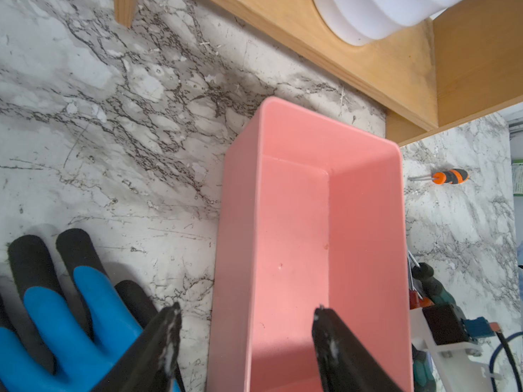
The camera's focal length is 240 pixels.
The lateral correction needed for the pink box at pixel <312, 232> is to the right.
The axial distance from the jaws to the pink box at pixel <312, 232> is 0.16 meters.
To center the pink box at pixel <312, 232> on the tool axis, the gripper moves 0.08 meters to the right and 0.08 meters down.
